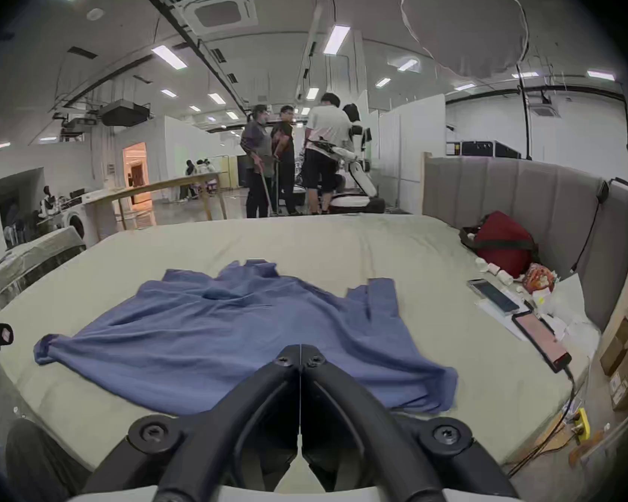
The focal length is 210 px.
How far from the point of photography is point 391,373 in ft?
0.732

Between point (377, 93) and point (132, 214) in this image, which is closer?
point (132, 214)

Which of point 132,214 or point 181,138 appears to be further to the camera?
point 181,138

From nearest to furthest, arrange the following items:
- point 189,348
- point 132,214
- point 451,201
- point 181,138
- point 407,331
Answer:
point 189,348, point 407,331, point 451,201, point 132,214, point 181,138

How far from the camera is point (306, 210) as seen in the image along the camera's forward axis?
2.994 metres

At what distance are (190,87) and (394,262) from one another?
8.024 metres

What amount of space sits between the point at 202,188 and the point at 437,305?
200.5 cm

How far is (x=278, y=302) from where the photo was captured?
36.2cm

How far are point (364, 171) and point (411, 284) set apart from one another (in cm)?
235.5

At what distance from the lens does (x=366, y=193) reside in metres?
2.577

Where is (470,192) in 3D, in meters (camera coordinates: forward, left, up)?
(0.722, -0.663, 0.249)

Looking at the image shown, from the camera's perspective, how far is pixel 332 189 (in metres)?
2.602

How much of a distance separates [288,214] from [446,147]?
2.289m

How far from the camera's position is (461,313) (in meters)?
0.338

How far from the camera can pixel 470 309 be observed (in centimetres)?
34.4

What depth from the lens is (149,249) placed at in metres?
0.703

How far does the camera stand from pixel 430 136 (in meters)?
2.276

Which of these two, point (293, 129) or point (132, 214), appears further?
point (132, 214)

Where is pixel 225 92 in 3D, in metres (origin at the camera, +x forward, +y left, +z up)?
(5.538, 2.949, 5.484)

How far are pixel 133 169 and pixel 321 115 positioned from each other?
715.2 cm

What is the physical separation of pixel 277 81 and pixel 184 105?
11.418 ft

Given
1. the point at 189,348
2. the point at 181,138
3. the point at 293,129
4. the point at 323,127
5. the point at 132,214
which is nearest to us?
the point at 189,348

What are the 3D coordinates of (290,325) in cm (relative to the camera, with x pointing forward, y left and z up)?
(31.4, 3.6, -11.5)
